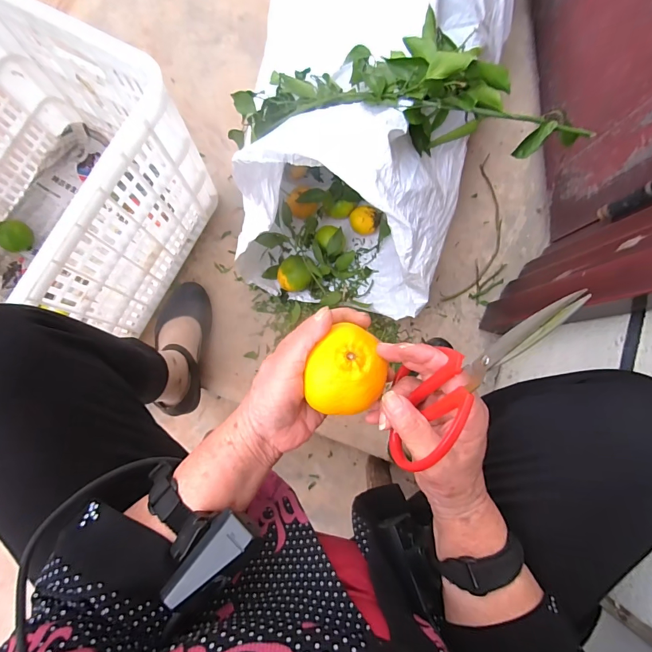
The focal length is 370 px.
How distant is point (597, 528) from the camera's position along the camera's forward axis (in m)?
0.319

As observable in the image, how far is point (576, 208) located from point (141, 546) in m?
0.793

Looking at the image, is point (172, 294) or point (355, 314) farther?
point (172, 294)

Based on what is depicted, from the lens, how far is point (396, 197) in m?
0.488

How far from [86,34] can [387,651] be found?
27.00 inches

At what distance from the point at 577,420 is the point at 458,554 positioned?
6.28 inches

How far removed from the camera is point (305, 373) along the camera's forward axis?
0.966 feet

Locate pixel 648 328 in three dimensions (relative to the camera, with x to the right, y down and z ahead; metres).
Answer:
(0.371, 0.002, 0.441)

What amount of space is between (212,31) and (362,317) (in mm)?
832

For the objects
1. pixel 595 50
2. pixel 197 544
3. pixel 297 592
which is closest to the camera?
pixel 197 544

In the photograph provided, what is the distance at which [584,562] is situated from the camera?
315 millimetres

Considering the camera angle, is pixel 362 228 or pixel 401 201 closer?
pixel 401 201

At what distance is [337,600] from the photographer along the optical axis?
0.905ft

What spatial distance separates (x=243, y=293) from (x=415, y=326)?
1.129 ft

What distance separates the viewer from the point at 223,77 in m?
0.784

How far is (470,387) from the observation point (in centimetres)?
24.5

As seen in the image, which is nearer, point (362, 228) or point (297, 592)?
point (297, 592)

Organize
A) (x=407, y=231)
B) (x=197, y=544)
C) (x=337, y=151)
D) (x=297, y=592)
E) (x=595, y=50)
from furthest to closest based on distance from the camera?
(x=595, y=50)
(x=407, y=231)
(x=337, y=151)
(x=297, y=592)
(x=197, y=544)

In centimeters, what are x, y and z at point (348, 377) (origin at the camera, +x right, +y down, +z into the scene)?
(1.6, 3.9, 28.0)

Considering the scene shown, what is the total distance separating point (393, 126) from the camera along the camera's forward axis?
1.582 ft

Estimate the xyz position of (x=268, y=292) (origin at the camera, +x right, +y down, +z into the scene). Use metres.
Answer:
(-0.112, -0.064, 0.713)

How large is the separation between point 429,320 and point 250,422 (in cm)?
52.6

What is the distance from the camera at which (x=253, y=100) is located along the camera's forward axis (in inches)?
22.50
